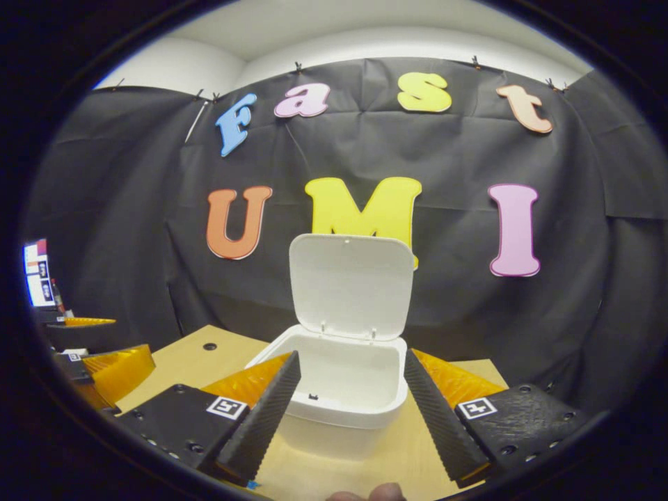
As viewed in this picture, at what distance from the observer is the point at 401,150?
1.942 ft

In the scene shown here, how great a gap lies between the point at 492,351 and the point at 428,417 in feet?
2.281

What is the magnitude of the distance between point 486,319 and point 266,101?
50.56 inches

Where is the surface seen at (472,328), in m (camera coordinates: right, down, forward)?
(0.410, 0.265, 0.528)

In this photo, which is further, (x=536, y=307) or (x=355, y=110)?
(x=355, y=110)

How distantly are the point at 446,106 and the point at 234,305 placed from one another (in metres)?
1.115

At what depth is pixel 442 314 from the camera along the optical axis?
54.9 cm

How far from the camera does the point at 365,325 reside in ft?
1.103

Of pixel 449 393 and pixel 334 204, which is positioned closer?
pixel 449 393

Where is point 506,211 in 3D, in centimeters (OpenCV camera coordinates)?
(47.1, -12.9, 46.8)

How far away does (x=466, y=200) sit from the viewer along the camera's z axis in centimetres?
52.6

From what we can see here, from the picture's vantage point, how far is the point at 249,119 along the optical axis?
0.771 meters

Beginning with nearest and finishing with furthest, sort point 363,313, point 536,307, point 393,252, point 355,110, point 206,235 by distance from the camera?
1. point 393,252
2. point 363,313
3. point 536,307
4. point 355,110
5. point 206,235

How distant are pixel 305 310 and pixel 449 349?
1.675 ft

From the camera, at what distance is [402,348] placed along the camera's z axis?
301 millimetres

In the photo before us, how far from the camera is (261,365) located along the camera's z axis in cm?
11.9

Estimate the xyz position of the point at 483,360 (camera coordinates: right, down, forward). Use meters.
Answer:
(0.503, 0.426, 0.541)

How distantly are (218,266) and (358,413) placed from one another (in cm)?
77.6

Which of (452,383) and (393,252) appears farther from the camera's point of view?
(393,252)

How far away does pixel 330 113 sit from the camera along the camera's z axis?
66.6cm

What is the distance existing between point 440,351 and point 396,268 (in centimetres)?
48.9

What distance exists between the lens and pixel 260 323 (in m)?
0.723

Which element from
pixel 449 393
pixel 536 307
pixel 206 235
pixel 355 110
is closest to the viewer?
pixel 449 393
